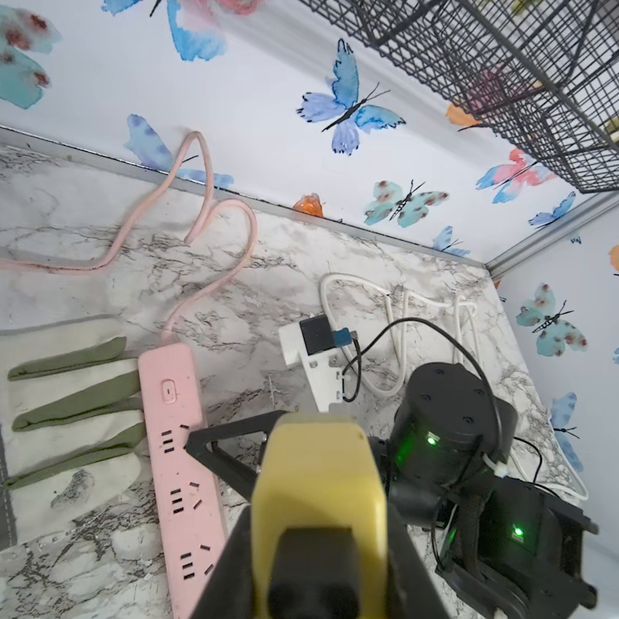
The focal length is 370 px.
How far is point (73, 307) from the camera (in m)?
0.320
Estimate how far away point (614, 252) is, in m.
0.699
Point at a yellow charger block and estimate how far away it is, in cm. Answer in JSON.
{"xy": [317, 488], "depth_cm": 6.8}
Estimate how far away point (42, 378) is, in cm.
28.1
